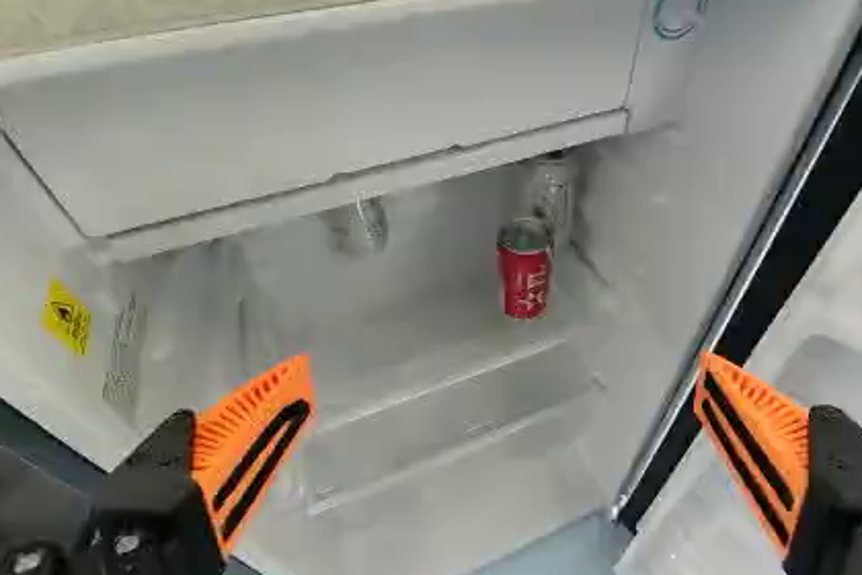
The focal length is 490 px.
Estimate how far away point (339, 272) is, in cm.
67.2
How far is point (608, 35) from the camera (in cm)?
29.5
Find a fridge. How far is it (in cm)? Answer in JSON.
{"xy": [852, 148], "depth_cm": 26.7}
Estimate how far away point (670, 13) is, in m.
0.303
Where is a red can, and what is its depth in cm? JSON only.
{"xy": [524, 241], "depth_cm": 47.6}
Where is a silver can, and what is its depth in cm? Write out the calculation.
Position in the image: (551, 177)
Endpoints: (522, 198), (573, 201)
Size in pixels = √((573 − 522)² + (201 − 198)²) = 51 px
Actual size ≈ 5.3 cm
Distance from the camera = focal length × actual size ÷ size in pixels = 490 × 5.3 ÷ 51 = 50.9 cm
